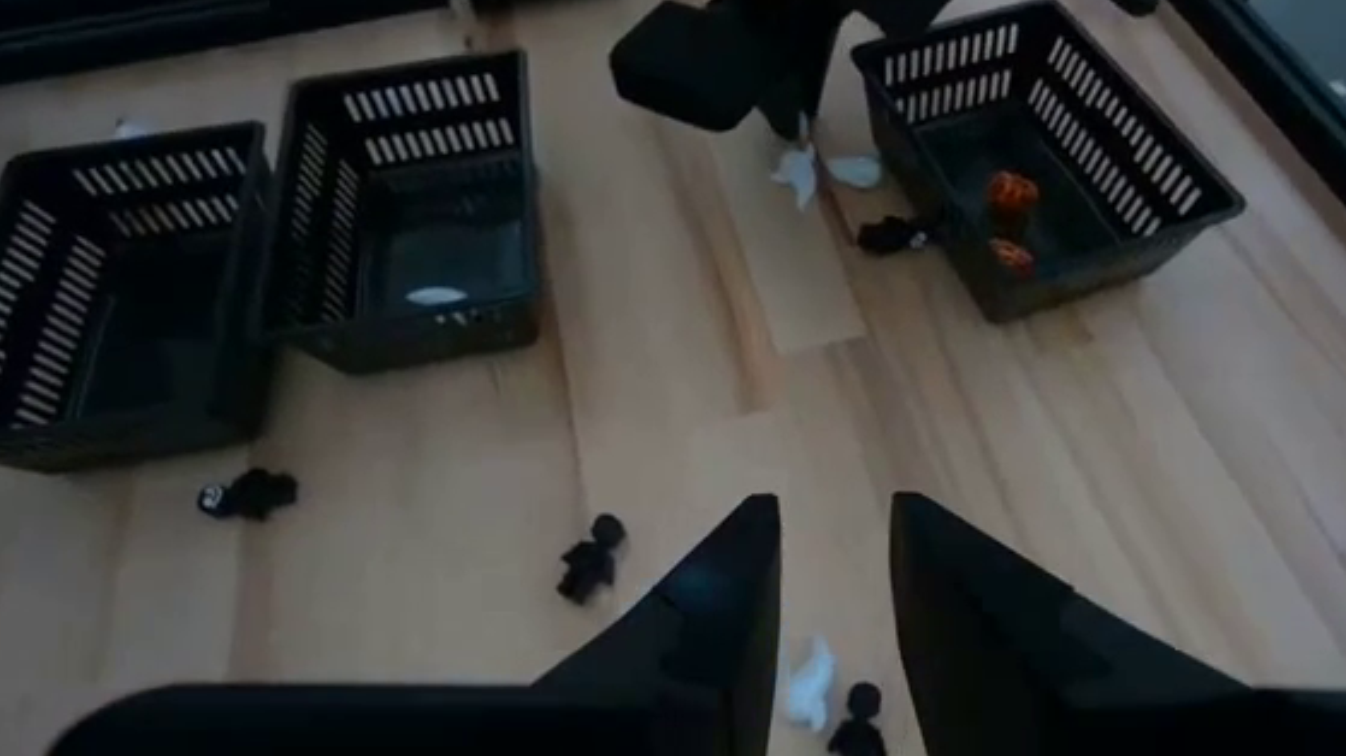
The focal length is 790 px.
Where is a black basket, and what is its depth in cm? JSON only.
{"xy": [1000, 92], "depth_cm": 41.3}
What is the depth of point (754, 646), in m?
0.074
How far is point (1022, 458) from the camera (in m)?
0.325
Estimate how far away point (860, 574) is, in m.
0.301
